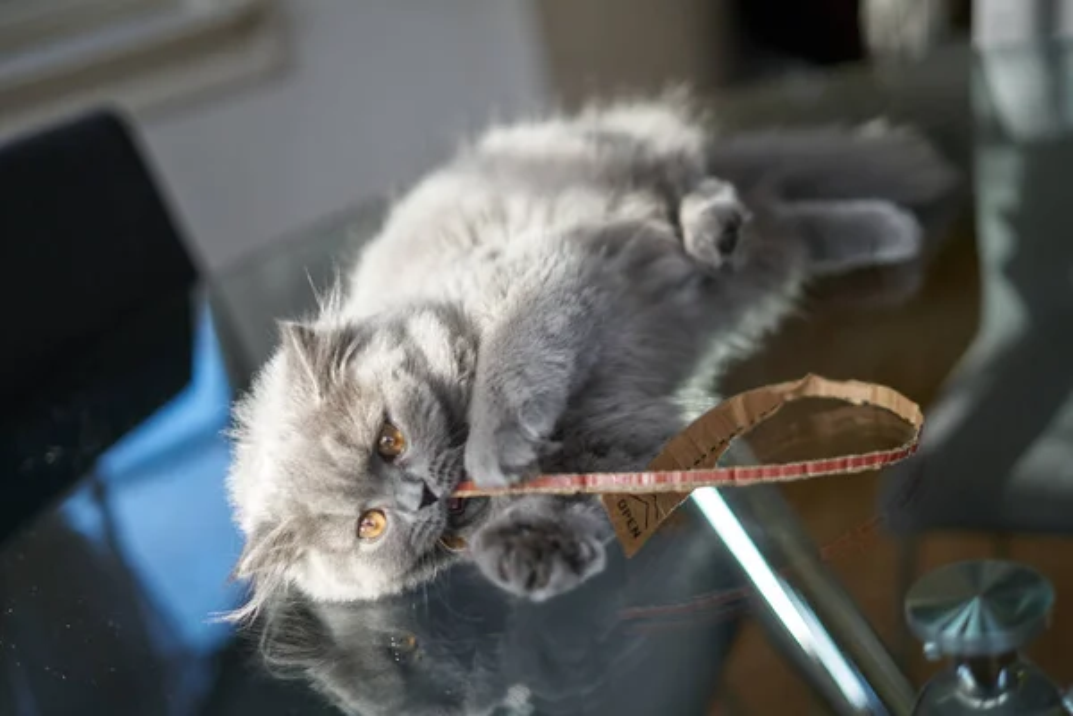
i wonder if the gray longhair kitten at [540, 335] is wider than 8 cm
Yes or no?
Yes

